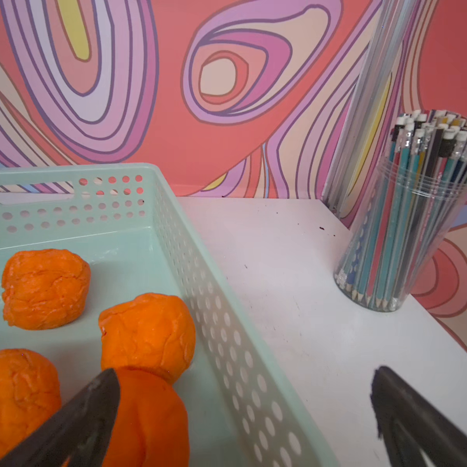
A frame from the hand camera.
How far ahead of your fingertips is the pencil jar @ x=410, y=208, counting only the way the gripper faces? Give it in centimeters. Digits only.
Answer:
16.2
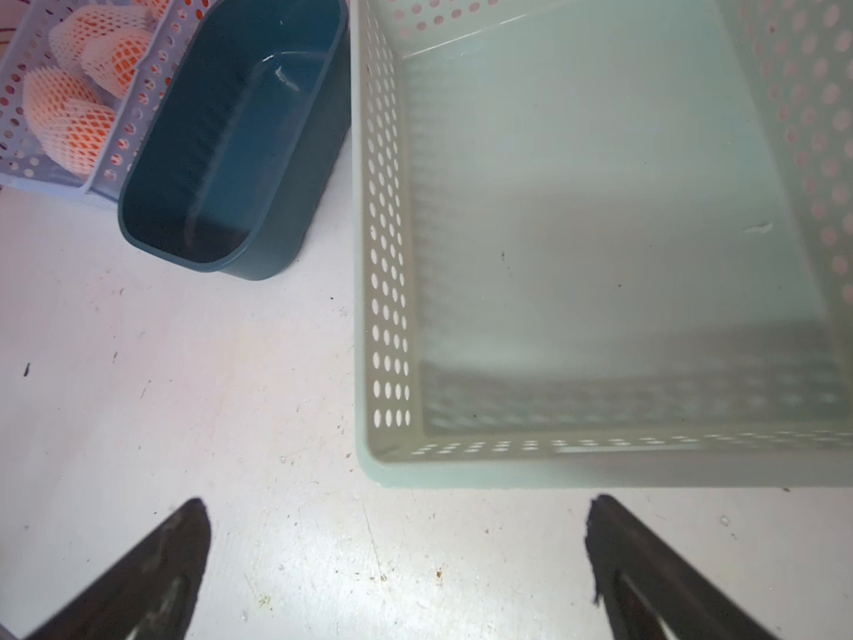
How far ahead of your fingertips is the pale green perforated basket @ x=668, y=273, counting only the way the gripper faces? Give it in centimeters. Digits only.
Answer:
16.7
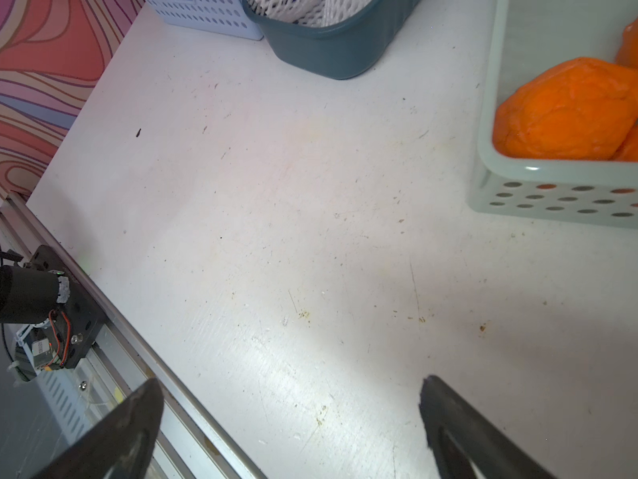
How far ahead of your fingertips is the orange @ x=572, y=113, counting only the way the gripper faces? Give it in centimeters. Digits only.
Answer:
10.1
